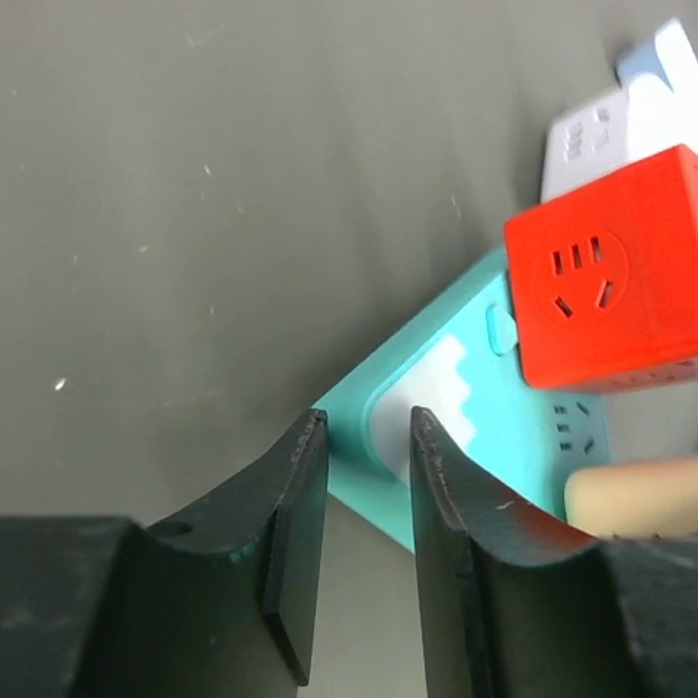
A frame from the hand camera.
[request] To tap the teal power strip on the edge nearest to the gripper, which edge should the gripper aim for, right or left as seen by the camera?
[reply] left
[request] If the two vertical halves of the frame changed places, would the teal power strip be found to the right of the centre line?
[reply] no
